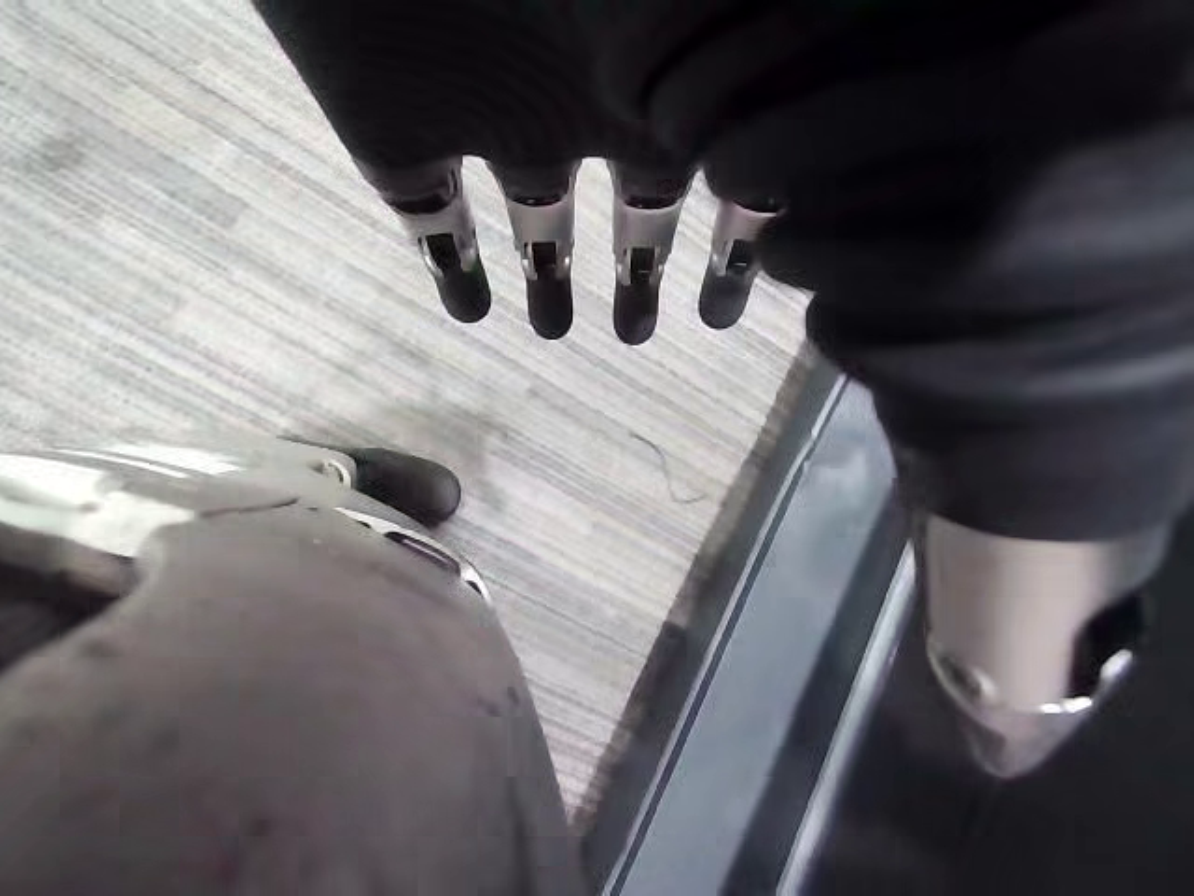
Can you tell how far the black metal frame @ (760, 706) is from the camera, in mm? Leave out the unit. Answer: 506
